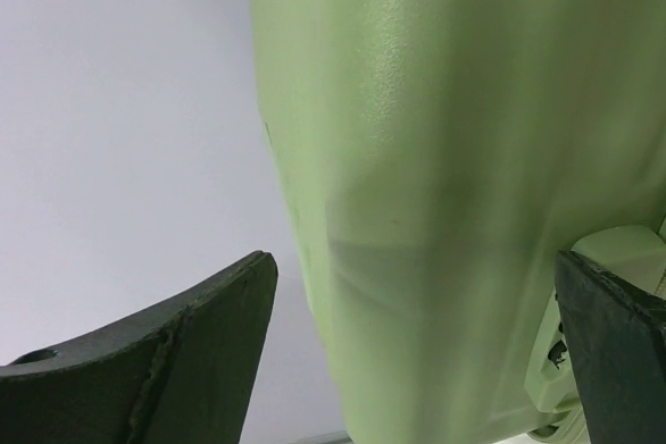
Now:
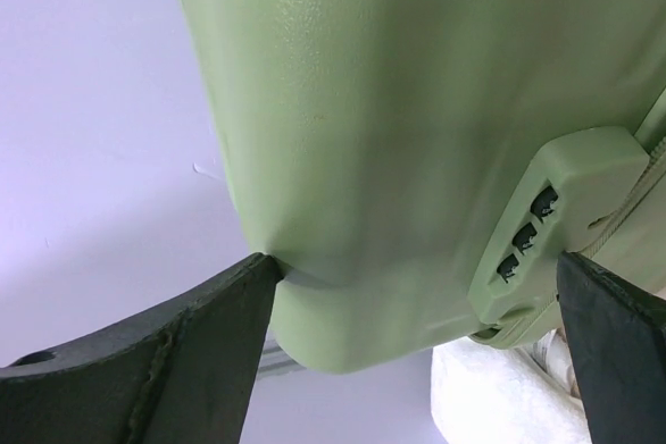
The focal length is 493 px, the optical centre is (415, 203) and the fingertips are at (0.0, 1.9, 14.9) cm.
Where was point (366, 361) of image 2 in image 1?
out of view
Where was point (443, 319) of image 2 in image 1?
[503, 411]
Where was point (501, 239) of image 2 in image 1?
[549, 326]
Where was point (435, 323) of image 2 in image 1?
[495, 414]
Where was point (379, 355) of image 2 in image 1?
out of view
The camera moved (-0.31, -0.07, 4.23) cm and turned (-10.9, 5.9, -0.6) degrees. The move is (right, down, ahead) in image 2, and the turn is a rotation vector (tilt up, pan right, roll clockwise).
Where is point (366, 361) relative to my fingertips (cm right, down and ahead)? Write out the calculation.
Match in image 1: out of view, so can't triangulate
Depth by eye ≈ 19.9 cm
Right of the camera = (x - centre x) · depth / focal length = (366 - 415) · 19.9 / 493 = -2.0 cm
Down from the camera = (y - centre y) · depth / focal length = (361 - 203) · 19.9 / 493 = 6.4 cm
From the fingertips = (right, down, depth) - fingertips = (-2.0, 6.4, 19.9) - (0.0, 1.9, 14.9) = (-2.0, 4.5, 5.0) cm
Between the fingers? no
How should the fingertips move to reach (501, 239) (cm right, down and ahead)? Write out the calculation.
Match in image 1: (549, 326)
Lens distortion: small
Without the rotation = (549, 326) rotated by (10.9, -5.9, 0.6) degrees = (492, 229)
Parallax in y = 229 - 239 = -10 px
Pixels from centre = 229 - 203 = 26 px
Depth = (focal length · move down - pixels from centre · move ahead) / parallax = (493 · (-0.07) - 26 · 4.23) / (-10) = (-34.51 - 109.98) / (-10) = -144.49 / (-10) = 14.4 cm
Right of the camera = (x - centre x) · depth / focal length = (501 - 415) · 14.4 / 493 = 2.5 cm
Down from the camera = (y - centre y) · depth / focal length = (239 - 203) · 14.4 / 493 = 1.1 cm
From the fingertips = (right, down, depth) - fingertips = (2.5, 1.1, 14.4) - (0.0, 1.9, 14.9) = (2.5, -0.8, -0.5) cm
Between the fingers? maybe
